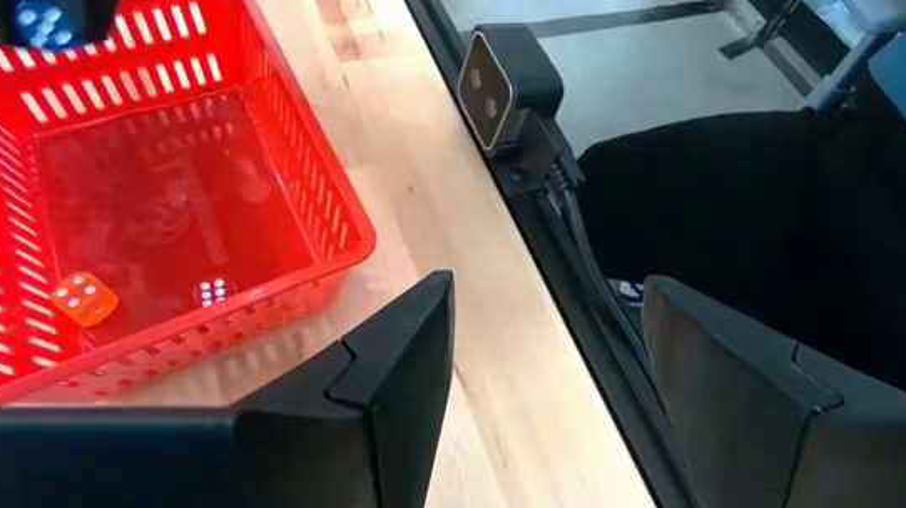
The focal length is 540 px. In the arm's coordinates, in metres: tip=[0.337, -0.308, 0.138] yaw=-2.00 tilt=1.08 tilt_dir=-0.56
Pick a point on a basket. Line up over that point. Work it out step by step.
Basket: at (156, 179)
Going straight down, the gripper lands at: (452, 468)
Offset right in the picture ≈ -0.136 m
Offset up in the picture ≈ 0.104 m
Picture right, in the arm's axes = (cos(yaw), sin(yaw)) = (cos(-2.00), sin(-2.00)) = (-0.416, -0.909)
Picture up, in the arm's axes = (-sin(yaw), cos(yaw)) = (0.909, -0.416)
Move = offset right · picture right + offset up · picture up = -0.136 · (-0.416, -0.909) + 0.104 · (0.909, -0.416) = (0.151, 0.080) m
Goal = tip + move = (0.337, -0.308) + (0.151, 0.080) = (0.488, -0.228) m
Length of the move = √(0.151² + 0.080²) = 0.171 m
Lined up before moving (within 0.02 m)? 0.171 ≥ 0.02, so no
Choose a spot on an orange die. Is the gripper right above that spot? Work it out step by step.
Orange die: at (82, 296)
Going straight down, the gripper lands at: (452, 468)
Offset right in the picture ≈ -0.136 m
Offset up in the picture ≈ 0.042 m
Picture right, in the arm's axes = (cos(yaw), sin(yaw)) = (cos(-2.00), sin(-2.00)) = (-0.416, -0.909)
Picture up, in the arm's axes = (-sin(yaw), cos(yaw)) = (0.909, -0.416)
Move = offset right · picture right + offset up · picture up = -0.136 · (-0.416, -0.909) + 0.042 · (0.909, -0.416) = (0.095, 0.106) m
Goal = tip + move = (0.337, -0.308) + (0.095, 0.106) = (0.432, -0.202) m
Length of the move = √(0.095² + 0.106²) = 0.142 m
Lined up (within 0.02 m)? 0.142 ≥ 0.02, so no
